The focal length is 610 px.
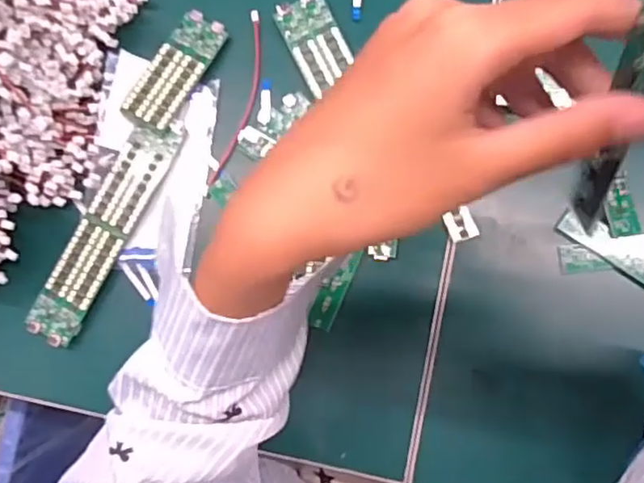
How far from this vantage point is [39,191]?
403 mm

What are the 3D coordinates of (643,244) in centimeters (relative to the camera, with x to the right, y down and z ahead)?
(19.6, 0.3, 37.6)

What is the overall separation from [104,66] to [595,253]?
0.339m

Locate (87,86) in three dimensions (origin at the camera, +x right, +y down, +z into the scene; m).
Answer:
(-0.158, -0.103, 0.416)

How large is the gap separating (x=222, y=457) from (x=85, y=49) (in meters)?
0.279

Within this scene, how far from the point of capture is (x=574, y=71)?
206 mm

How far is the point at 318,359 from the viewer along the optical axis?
1.394 ft

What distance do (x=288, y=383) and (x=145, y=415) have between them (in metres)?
0.074

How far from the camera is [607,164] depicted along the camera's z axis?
0.202 meters

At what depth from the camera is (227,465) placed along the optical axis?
289mm

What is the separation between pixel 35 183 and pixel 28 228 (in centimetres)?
3.3

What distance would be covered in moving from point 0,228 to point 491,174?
33.6 centimetres

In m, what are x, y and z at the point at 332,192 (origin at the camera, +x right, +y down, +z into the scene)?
(0.003, -0.014, 0.186)

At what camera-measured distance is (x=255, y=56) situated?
424 mm

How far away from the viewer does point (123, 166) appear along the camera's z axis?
41.5cm

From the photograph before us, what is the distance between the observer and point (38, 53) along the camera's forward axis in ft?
1.293

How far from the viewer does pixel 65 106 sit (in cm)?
41.1
